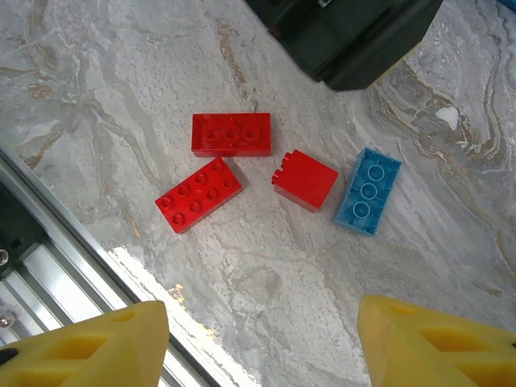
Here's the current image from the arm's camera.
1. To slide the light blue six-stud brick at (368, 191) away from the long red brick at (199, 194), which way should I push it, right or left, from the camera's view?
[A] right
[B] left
A
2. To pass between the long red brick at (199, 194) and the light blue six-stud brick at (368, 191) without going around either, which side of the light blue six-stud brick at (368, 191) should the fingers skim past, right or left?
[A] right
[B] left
B
